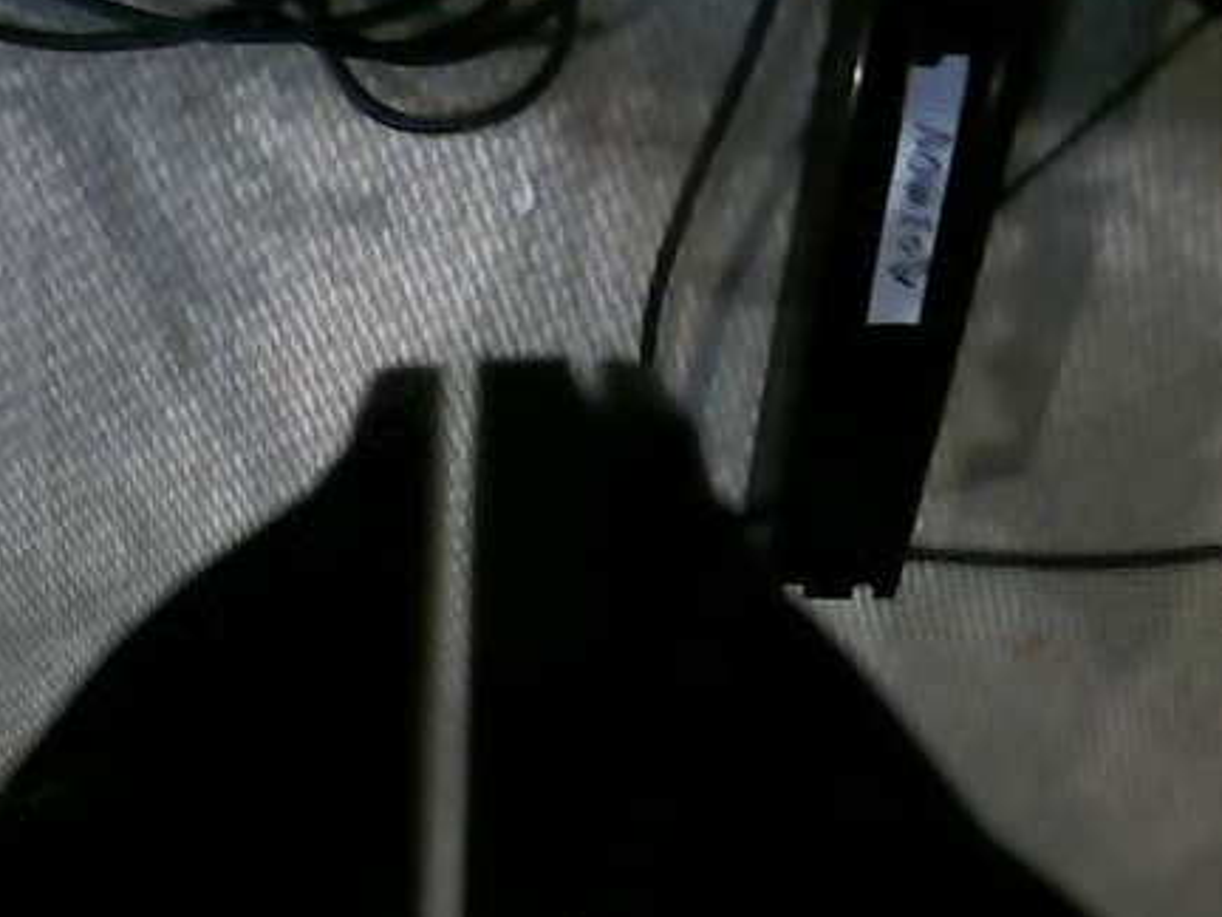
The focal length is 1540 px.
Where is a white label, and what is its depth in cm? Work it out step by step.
Position in the image: (929, 114)
Edges: (893, 324), (941, 60)
Span in pixels = sqrt((941 - 893)**2 + (324 - 60)**2) = 268 px
True span ~ 10.5 cm
Distance = focal length * true span / span in pixels = 1540 * 10.5 / 268 = 60.3 cm
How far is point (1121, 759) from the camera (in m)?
0.879
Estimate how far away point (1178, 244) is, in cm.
69.0
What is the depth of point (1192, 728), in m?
0.864
